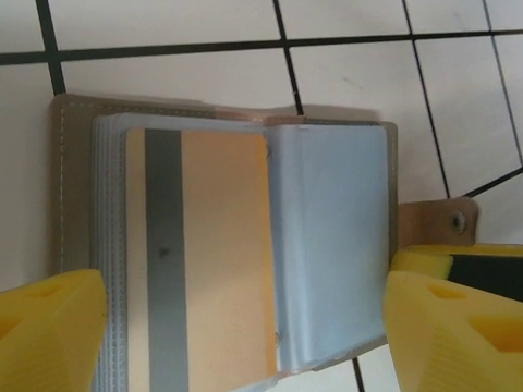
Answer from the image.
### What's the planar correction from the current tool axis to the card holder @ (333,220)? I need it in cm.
You'd move 3.8 centimetres right and 4.0 centimetres down.

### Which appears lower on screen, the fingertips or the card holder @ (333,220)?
The fingertips are lower in the photo.

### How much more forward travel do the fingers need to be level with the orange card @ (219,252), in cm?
4.2 centimetres more.

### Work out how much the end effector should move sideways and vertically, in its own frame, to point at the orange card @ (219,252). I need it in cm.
You'd move 0.8 centimetres left and 2.7 centimetres down.

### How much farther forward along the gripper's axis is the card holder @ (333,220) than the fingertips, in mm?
Looks like 77 millimetres.

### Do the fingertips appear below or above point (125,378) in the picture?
In the picture, the fingertips are above point (125,378).

